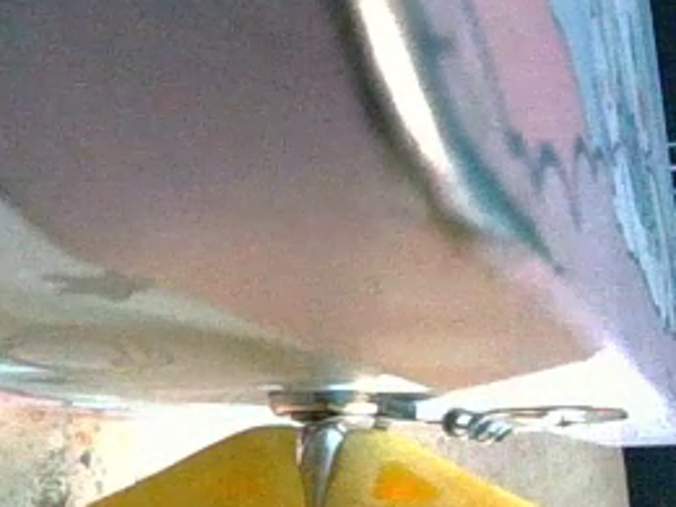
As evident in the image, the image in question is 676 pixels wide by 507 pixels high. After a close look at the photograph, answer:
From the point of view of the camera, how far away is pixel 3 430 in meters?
0.122

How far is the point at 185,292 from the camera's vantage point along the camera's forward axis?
0.210 ft

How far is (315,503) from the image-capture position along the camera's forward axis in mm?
81

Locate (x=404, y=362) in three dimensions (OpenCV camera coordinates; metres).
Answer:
(0.005, 0.008, 0.082)

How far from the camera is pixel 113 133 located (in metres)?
0.051

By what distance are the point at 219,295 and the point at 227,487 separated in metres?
0.025

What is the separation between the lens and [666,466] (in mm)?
780

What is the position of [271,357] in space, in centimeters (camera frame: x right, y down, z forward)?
(-0.5, 0.8, 8.2)

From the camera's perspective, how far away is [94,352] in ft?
0.278

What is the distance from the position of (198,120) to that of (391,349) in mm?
33

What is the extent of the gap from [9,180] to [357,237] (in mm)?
19

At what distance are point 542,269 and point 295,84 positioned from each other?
0.079ft

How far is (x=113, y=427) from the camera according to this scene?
0.144 metres

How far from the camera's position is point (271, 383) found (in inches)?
3.82

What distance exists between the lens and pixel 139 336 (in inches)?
3.01

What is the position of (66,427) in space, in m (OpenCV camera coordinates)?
(-0.035, 0.022, 0.134)
